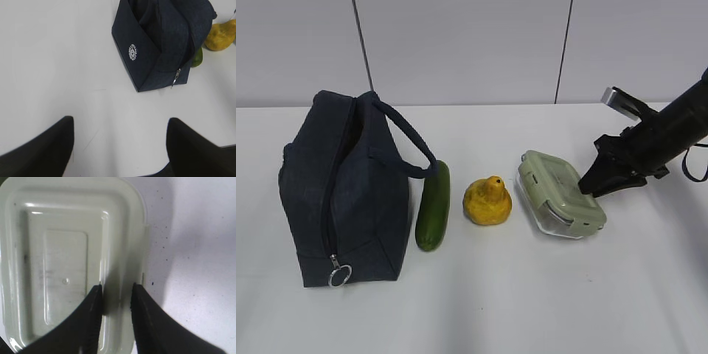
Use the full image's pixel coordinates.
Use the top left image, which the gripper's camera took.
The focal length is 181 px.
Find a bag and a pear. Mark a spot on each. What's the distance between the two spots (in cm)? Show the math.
Bag: pixel (162, 41), depth ≈ 19.0 cm
Pear: pixel (223, 35), depth ≈ 28.3 cm
Gap in the image plane ≈ 12.0 cm
Depth gap = 28.3 - 19.0 = 9.3 cm
Distance = √(gap in the image plane² + depth gap²) = √(12.0² + 9.3²) = 15.2 cm
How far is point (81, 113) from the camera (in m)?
0.24
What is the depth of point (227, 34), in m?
0.28
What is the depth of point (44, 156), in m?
0.08
